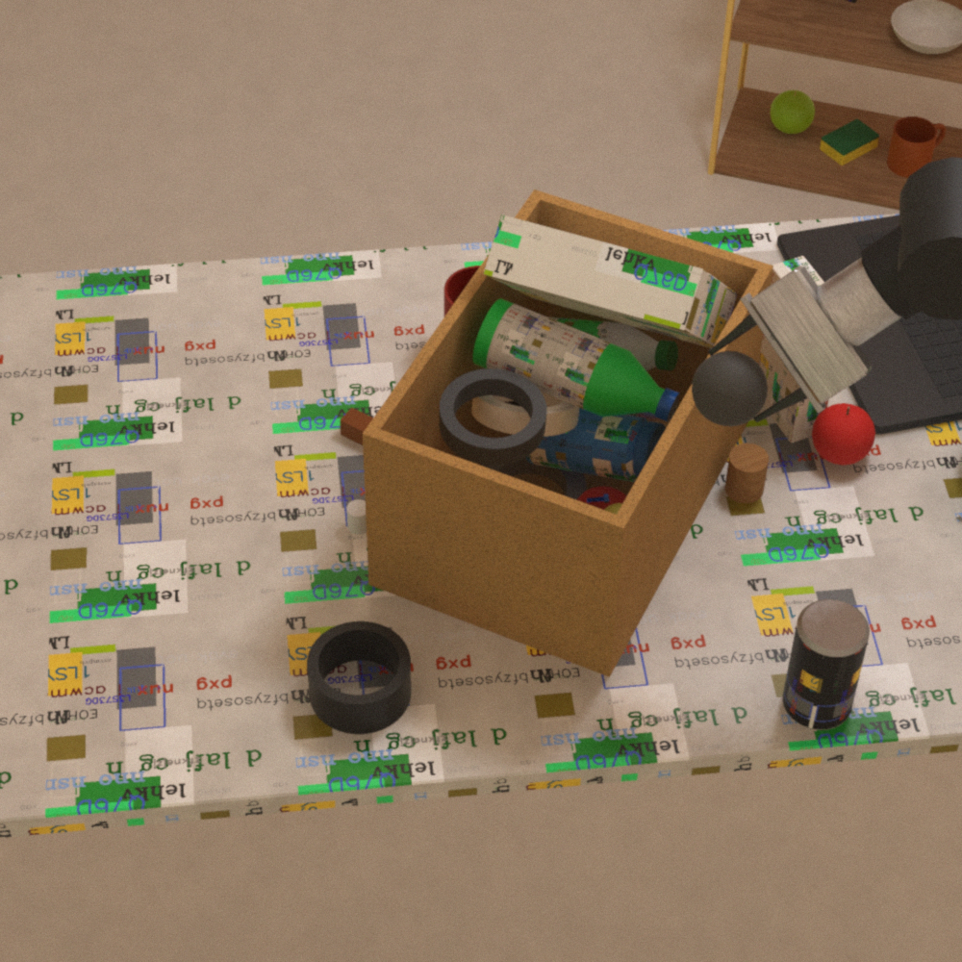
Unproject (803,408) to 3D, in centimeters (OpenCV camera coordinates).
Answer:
(33.5, -7.5, 225.5)

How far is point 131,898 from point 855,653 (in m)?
1.28

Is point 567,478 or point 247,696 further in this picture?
point 567,478

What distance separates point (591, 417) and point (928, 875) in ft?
3.53

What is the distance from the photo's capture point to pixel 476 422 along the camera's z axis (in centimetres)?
226.7

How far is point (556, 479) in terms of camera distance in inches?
88.24

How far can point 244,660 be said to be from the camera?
2.09 m

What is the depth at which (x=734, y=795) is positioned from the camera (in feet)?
9.84

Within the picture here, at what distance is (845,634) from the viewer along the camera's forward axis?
1.97 metres

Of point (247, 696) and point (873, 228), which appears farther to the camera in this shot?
point (873, 228)

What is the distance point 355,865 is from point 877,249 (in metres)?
1.39

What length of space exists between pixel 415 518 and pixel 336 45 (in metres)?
2.24

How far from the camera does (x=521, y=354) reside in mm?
2102

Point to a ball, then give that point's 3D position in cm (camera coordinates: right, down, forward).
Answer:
(729, 389), at (21.6, -8.0, 188.5)

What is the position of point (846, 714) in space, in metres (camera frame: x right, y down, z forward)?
(0.343, 0.219, 2.039)

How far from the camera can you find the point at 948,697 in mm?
2073

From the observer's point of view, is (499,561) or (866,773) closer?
(499,561)

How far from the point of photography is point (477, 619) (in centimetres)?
211.5
